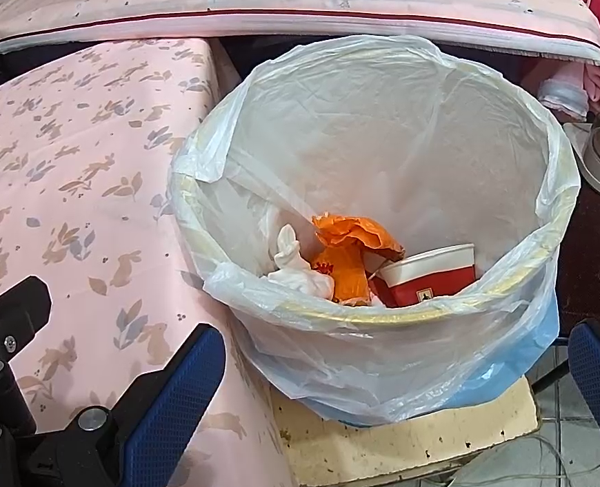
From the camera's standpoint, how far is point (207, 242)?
0.709 ft

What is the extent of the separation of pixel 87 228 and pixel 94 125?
0.433 ft

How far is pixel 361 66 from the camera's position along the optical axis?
333mm

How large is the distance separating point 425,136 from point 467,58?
9.7 cm

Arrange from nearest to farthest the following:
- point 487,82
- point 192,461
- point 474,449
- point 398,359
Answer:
point 192,461
point 398,359
point 487,82
point 474,449

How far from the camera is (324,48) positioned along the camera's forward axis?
0.322 m

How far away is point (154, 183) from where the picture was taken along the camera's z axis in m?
0.279

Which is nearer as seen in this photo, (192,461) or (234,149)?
(192,461)

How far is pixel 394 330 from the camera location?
184mm

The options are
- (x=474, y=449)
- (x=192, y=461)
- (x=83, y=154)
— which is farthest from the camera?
(x=474, y=449)

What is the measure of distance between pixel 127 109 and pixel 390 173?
26.0cm

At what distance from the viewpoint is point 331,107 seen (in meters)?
0.360

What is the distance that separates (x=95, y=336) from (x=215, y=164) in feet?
0.428

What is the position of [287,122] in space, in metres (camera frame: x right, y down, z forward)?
(-0.012, -0.101, 0.352)

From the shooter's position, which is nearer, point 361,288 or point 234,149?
point 234,149

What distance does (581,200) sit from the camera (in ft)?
1.808

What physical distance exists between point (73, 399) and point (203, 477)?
3.36 inches

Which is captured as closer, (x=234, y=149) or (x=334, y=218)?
(x=234, y=149)

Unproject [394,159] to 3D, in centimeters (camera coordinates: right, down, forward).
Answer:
(8.9, -8.0, 39.5)

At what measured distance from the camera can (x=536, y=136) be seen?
253mm

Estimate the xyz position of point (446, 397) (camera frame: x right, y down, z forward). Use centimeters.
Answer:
(7.5, 8.5, 21.2)

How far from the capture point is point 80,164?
1.037ft

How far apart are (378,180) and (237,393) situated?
277mm
